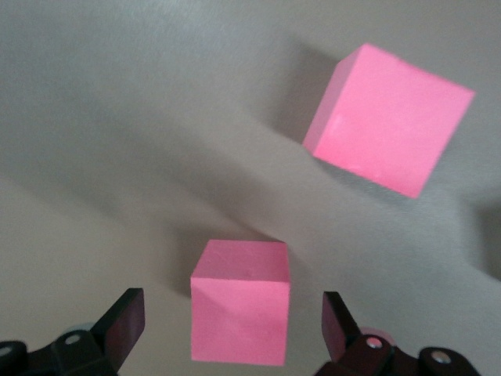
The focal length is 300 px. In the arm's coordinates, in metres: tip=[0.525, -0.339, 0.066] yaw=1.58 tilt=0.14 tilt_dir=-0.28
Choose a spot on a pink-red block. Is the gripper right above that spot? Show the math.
Pink-red block: at (240, 310)
Spot straight below the gripper: (236, 291)
Error right in the picture ≈ 0.002 m
Error up in the picture ≈ -0.013 m
Picture right, in the arm's axes = (cos(yaw), sin(yaw)) = (cos(1.58), sin(1.58)) = (-0.009, 1.000)
Picture up, in the arm's axes = (-sin(yaw), cos(yaw)) = (-1.000, -0.009)
Move = error right · picture right + error up · picture up = 0.002 · (-0.009, 1.000) + (-0.013) · (-1.000, -0.009) = (0.013, 0.002) m
Goal = tip + move = (0.525, -0.339) + (0.013, 0.002) = (0.538, -0.337) m
Distance to move = √(0.013² + 0.002²) = 0.013 m
Lined up (within 0.02 m)? 0.013 < 0.02, so yes
